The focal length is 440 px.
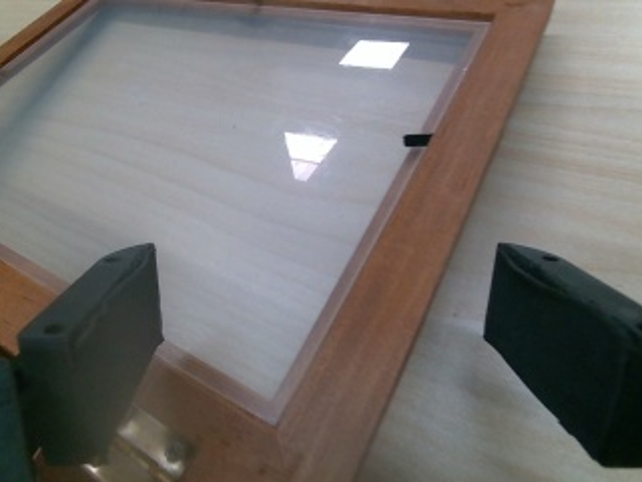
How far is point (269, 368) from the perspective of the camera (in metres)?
0.144

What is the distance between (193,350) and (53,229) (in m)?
0.101

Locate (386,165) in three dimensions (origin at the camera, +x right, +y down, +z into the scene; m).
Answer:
(0.024, -0.029, 0.170)

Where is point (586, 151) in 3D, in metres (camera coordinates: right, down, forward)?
(0.089, -0.030, 0.155)

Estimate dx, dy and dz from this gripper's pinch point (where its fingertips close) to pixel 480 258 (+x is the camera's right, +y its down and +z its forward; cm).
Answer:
(5.2, -0.1, 3.4)

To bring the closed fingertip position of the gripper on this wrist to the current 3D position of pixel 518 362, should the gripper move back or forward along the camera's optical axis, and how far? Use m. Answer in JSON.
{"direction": "back", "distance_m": 0.019}

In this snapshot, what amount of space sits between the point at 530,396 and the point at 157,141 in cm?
18.2

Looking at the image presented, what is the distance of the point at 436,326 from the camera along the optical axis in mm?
140

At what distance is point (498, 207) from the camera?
15.3 cm

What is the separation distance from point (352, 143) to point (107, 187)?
116 mm

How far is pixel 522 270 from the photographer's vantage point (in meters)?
0.089

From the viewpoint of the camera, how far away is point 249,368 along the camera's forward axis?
0.146 meters

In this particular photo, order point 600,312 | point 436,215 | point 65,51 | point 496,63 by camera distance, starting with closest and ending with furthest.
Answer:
point 600,312 → point 436,215 → point 496,63 → point 65,51

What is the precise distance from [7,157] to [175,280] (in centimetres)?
14.4

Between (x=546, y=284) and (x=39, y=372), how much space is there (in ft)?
0.279

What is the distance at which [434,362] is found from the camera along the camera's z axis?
0.135m

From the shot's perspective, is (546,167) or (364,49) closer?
(546,167)

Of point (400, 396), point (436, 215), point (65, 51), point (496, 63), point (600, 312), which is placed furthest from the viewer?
point (65, 51)

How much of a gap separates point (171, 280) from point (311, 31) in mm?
138

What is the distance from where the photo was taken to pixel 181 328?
0.158 m

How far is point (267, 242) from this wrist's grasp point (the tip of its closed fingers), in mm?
57

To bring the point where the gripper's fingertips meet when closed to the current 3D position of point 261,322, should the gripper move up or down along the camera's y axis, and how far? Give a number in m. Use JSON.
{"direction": "down", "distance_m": 0.022}

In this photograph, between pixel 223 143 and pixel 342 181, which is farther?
pixel 223 143

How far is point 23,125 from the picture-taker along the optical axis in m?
0.236

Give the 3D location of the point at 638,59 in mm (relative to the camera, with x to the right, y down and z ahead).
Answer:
(114, -65, 166)

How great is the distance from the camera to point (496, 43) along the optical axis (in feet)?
0.553

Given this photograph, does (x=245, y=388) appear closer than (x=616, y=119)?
Yes
